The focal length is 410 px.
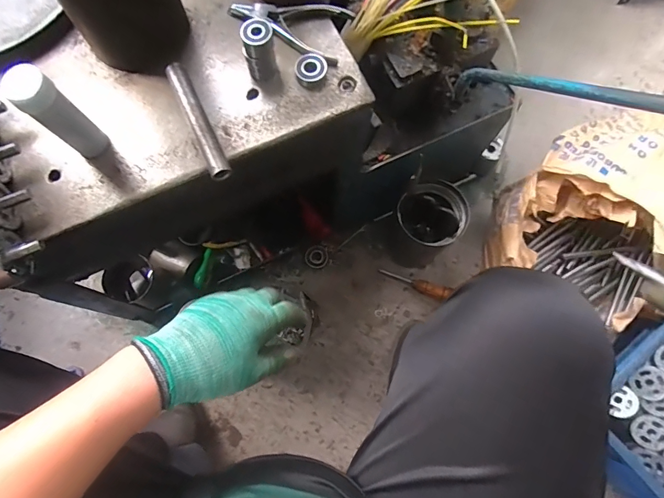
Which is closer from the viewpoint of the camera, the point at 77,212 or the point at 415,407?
the point at 415,407

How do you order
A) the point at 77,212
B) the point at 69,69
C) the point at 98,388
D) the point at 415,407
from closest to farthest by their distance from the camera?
the point at 98,388 < the point at 415,407 < the point at 77,212 < the point at 69,69

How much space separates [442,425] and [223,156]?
0.314 metres

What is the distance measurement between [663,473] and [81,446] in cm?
81.7

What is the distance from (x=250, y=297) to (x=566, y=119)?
2.957 ft

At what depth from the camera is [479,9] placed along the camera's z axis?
1.890 ft

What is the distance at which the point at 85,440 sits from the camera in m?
0.292

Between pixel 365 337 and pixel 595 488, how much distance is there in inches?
19.07

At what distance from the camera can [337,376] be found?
0.786 m

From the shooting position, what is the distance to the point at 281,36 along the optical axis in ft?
1.450

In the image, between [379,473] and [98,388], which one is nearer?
[98,388]

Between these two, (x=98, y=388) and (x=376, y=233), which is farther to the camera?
(x=376, y=233)

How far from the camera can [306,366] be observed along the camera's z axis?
792mm

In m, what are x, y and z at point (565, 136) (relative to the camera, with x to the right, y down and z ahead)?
(0.404, -0.196, 0.738)

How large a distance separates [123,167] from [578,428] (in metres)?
0.472

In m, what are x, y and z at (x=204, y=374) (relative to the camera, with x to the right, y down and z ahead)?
(-0.106, 0.105, 0.333)

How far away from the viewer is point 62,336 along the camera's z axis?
0.771 meters

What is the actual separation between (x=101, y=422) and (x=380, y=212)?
0.636 metres

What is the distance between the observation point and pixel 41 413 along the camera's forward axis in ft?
1.008

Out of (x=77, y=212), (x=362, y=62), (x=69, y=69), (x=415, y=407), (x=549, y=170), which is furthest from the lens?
(x=549, y=170)

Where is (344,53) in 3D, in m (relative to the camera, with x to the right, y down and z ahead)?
(0.013, -0.217, 0.455)

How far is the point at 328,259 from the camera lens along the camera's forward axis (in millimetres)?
827

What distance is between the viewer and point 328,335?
80.5 centimetres
